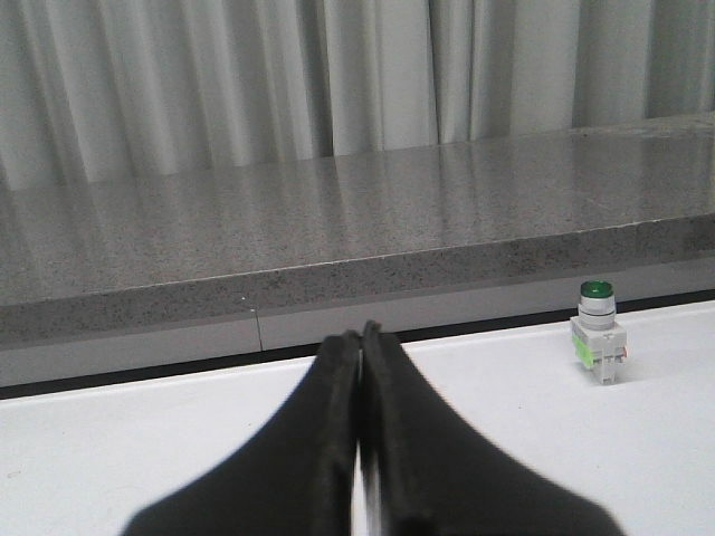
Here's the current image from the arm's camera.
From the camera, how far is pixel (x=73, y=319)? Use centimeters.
The depth is 51.5 centimeters.
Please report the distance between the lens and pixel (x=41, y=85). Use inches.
Pixel (x=41, y=85) sits about 41.9 inches away.
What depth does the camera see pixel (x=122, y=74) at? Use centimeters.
It's 107.3 centimeters away.
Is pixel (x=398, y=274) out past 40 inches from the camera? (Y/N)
N
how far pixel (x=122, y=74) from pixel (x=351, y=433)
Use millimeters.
The distance is about 1141 millimeters.
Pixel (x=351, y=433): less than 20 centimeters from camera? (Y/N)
Y
